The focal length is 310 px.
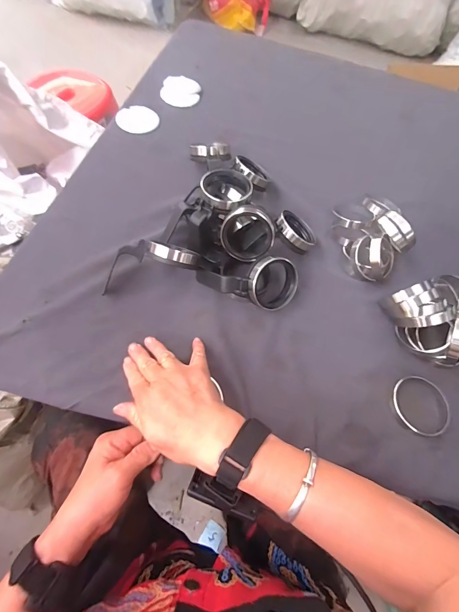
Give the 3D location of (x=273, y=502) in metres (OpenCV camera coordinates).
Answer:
(0.037, 0.166, 0.260)

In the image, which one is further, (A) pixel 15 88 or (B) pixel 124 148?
(A) pixel 15 88

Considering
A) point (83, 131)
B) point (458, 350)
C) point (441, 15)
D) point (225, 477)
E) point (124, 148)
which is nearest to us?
point (225, 477)

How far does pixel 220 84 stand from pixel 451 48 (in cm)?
191.8

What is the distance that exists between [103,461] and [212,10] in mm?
2339

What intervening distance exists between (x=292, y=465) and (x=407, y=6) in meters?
2.486

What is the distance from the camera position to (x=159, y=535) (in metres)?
0.426

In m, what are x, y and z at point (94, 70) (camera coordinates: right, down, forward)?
(-0.828, -1.443, 1.883)

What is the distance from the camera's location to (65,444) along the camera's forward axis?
1.230 feet

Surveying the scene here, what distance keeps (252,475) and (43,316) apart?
1.002 ft

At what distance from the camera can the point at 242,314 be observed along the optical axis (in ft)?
1.382

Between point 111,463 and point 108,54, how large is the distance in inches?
92.78

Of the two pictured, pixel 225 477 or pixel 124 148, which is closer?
pixel 225 477

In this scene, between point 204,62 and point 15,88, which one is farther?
point 204,62

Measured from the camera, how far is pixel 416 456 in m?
0.360

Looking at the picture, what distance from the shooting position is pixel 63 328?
14.77 inches

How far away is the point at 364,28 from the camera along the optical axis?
182.8 cm

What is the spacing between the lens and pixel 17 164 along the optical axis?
81.2 centimetres

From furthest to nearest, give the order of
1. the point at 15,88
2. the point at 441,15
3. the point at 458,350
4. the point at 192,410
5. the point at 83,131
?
the point at 441,15 > the point at 83,131 > the point at 15,88 > the point at 458,350 > the point at 192,410

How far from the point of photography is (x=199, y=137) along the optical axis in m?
0.610

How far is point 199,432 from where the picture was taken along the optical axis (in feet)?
0.939

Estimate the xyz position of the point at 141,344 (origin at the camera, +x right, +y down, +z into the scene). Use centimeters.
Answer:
(-10.9, 4.7, 38.1)

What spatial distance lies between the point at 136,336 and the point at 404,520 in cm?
32.0
